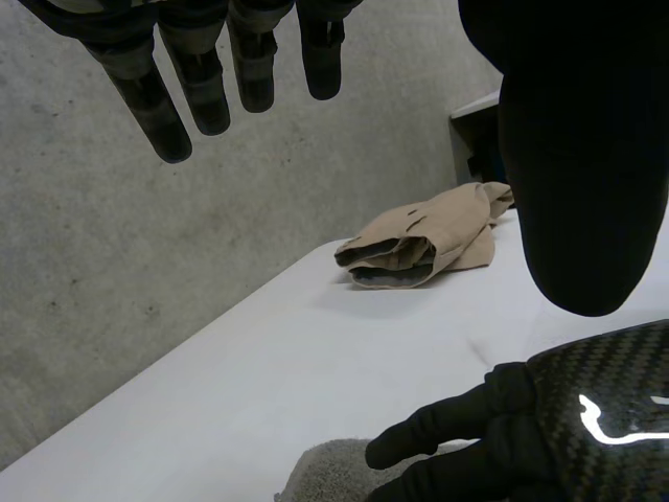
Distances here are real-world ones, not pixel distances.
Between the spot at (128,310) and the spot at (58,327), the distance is 9.6 cm.
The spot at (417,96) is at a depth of 146.1 cm.
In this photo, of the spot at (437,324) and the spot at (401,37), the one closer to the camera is the spot at (437,324).
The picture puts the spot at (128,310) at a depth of 62.9 cm.
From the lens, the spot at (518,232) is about 59.7 cm away.
